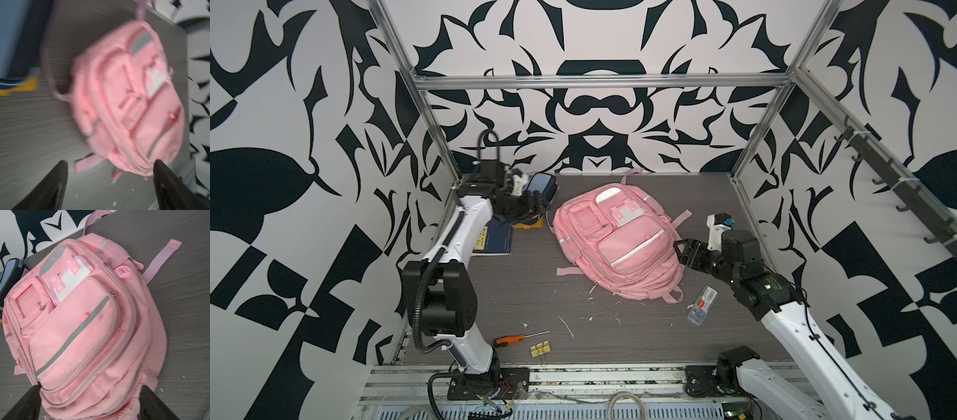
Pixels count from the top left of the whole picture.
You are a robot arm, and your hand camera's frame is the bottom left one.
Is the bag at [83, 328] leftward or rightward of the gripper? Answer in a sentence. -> For alignment with the bag at [83, 328], the direction of travel is left.
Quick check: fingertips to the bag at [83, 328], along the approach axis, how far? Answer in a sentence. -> Depth-wise, along the approach, the bag at [83, 328] lies in front of the fingers by 0.131 metres.
